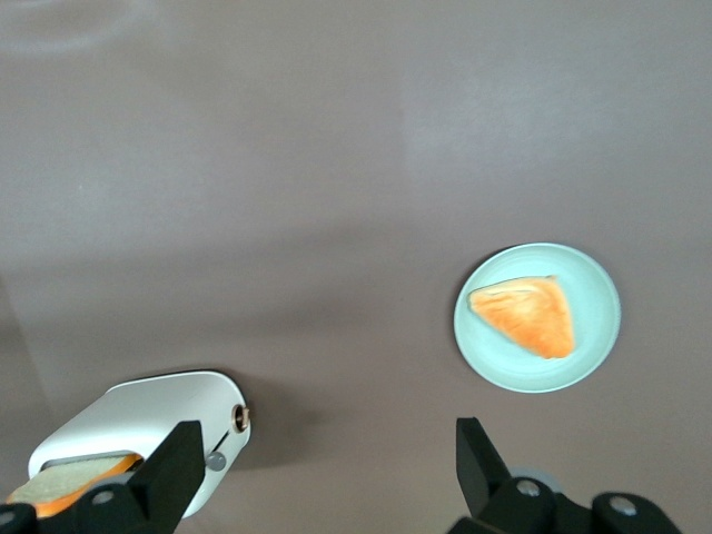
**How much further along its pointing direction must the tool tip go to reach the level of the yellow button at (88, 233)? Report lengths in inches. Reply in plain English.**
The camera can't see the yellow button from here.

**Where in the image do you see a grey button, and how far from the camera (in inches)?**
(216, 460), 19.5 in

